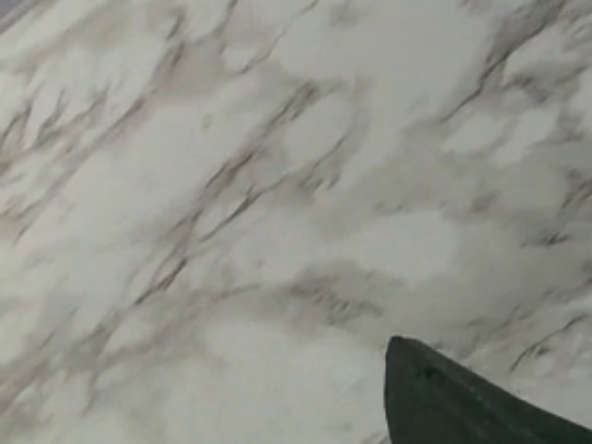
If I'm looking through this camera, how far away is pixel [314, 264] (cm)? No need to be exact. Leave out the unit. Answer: 34
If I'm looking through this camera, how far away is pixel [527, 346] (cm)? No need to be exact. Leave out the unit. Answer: 29
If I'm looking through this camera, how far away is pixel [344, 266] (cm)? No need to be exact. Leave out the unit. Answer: 33
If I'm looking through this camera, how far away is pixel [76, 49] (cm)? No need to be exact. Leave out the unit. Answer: 47
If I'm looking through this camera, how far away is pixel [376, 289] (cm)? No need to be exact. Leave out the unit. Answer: 32
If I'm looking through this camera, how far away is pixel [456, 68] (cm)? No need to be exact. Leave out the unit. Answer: 35
